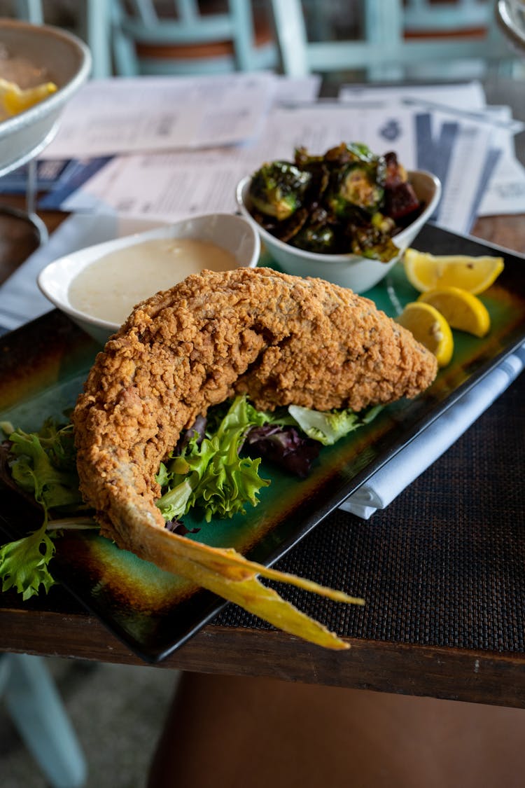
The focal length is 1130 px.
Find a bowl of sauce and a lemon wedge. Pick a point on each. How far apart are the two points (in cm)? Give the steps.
Bowl of sauce: pixel (143, 267), depth ≈ 74.5 cm
Lemon wedge: pixel (451, 271), depth ≈ 75.9 cm
Offset in the image plane ≈ 20.5 cm
Depth offset = 75.9 - 74.5 = 1.4 cm
Distance = √(offset in the image plane² + depth offset²) = √(20.5² + 1.4²) = 20.5 cm
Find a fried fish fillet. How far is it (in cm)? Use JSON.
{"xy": [221, 365], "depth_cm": 63.0}
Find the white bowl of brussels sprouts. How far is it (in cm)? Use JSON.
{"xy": [337, 216], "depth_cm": 75.7}
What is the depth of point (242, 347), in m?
0.631
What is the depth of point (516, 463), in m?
0.668
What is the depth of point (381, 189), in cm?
75.6
